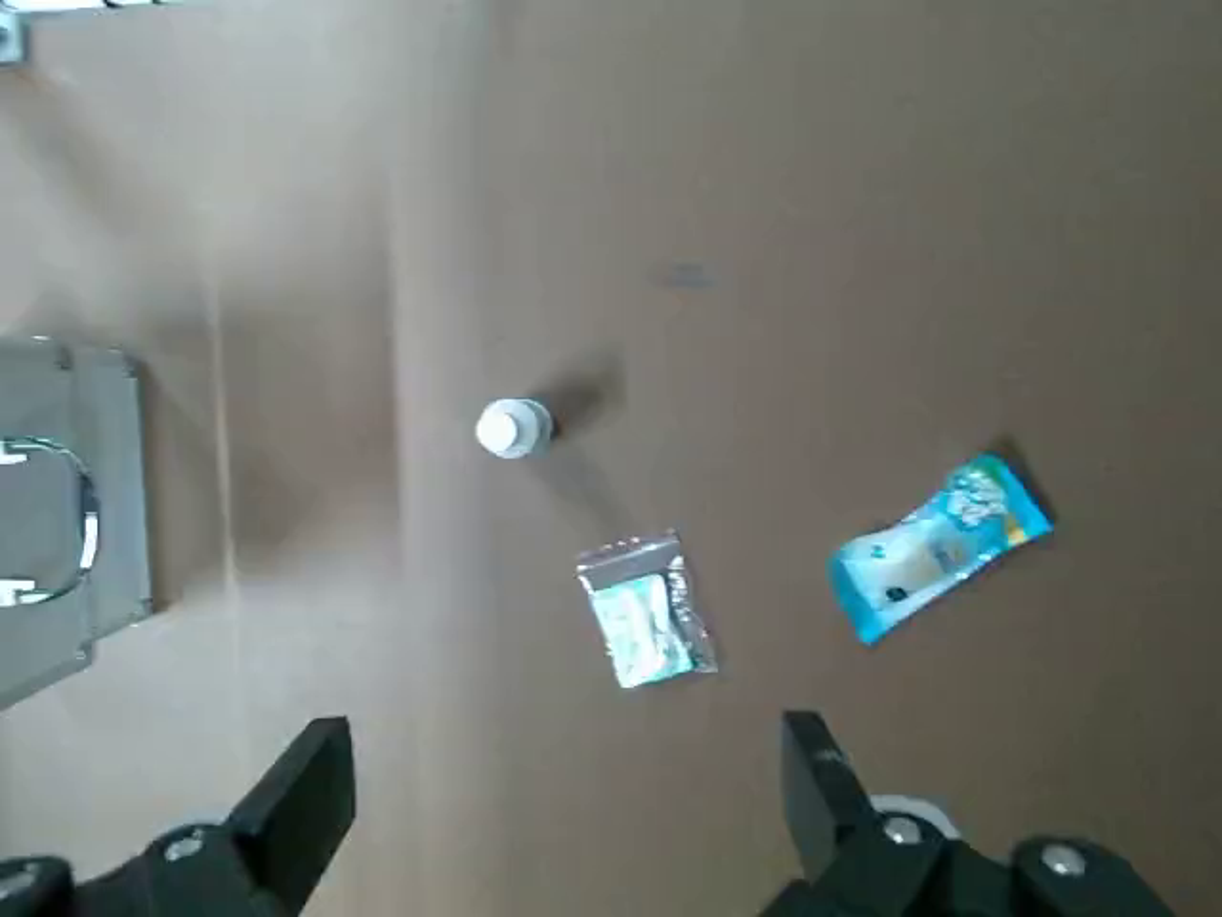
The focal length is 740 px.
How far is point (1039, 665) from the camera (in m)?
0.604
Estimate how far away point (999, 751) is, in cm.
61.3
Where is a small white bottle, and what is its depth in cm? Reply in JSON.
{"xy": [516, 428], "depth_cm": 54.9}
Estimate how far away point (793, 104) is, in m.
0.587
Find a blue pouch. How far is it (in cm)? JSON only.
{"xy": [892, 572], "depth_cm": 60.4}
